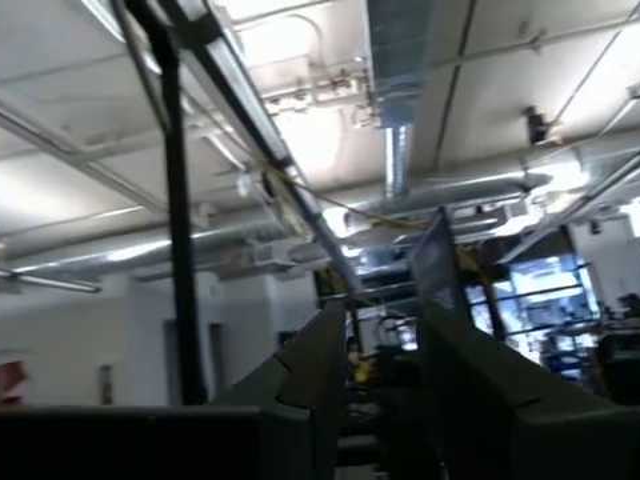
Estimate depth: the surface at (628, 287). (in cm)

~455.3 cm

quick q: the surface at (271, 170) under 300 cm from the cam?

yes

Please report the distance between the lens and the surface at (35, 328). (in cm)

~486.3 cm

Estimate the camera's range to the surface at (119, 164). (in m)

~3.398 m

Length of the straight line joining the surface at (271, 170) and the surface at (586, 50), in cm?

~229.1 cm

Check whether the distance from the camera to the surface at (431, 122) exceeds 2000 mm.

yes

